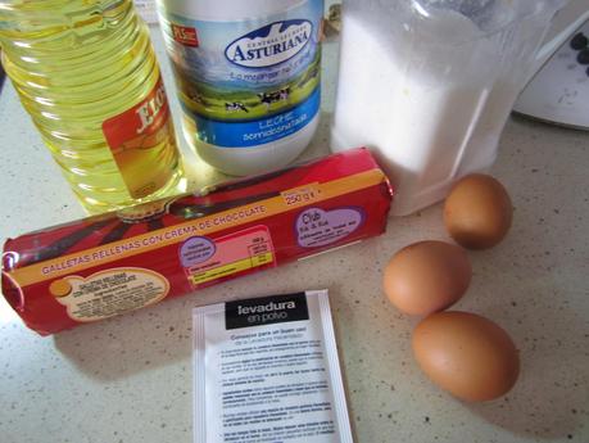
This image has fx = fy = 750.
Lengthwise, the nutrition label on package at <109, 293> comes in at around 61 mm.
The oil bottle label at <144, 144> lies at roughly 414 mm from the camera.
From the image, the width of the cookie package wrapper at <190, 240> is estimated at 50 mm.
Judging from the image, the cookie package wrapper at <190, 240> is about 215 mm long.
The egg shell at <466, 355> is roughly 40 mm across.
